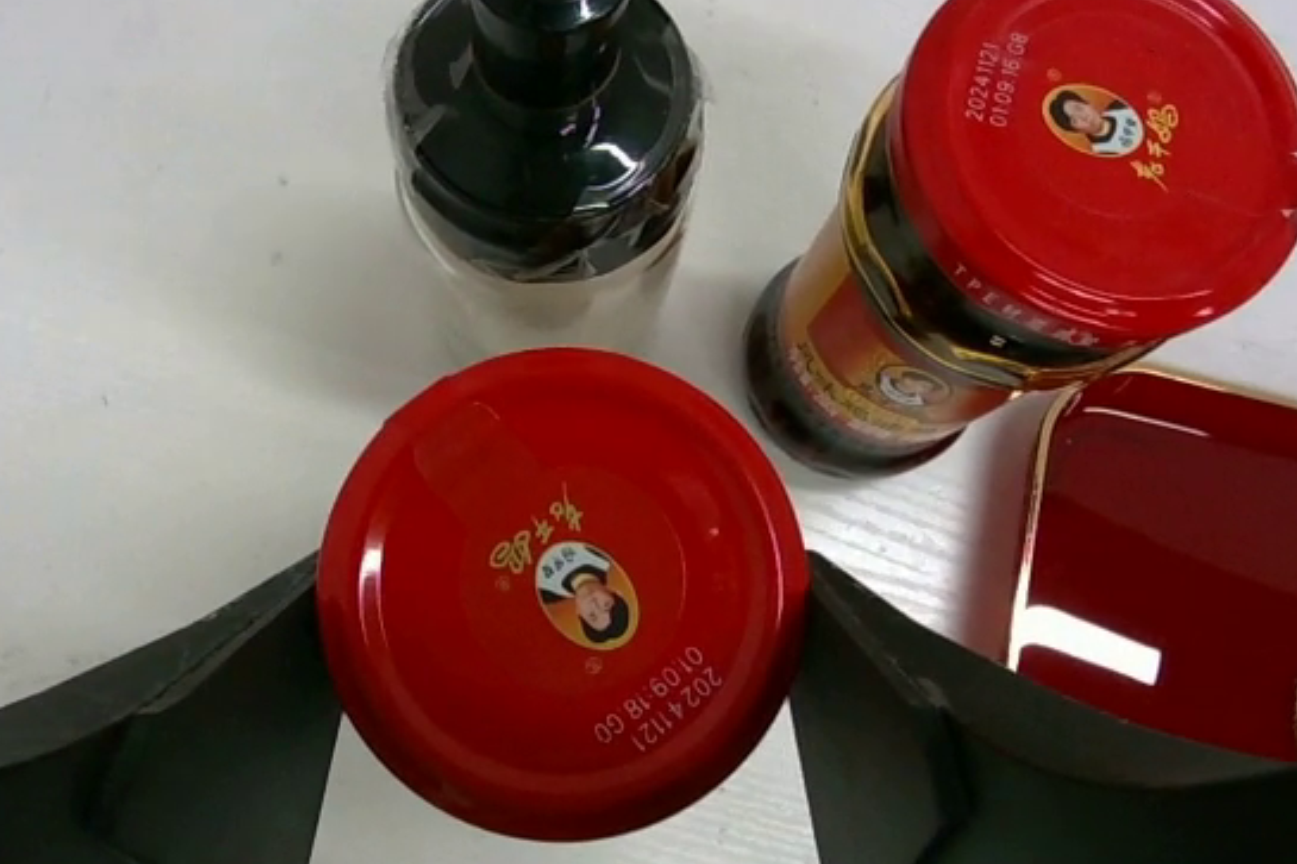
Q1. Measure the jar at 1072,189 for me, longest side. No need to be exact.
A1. 14 centimetres

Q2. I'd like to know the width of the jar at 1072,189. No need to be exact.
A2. 6 centimetres

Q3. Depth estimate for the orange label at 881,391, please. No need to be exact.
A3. 20 centimetres

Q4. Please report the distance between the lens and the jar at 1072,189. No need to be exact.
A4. 14 centimetres

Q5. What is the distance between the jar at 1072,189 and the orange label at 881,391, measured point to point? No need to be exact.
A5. 7 centimetres

